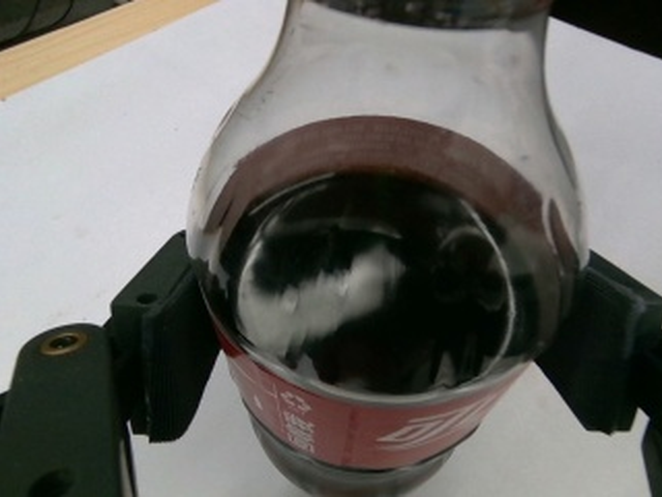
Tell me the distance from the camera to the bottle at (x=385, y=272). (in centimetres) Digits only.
6.3

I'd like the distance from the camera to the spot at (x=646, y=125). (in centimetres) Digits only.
31.5

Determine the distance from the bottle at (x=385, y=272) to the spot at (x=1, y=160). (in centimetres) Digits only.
30.6

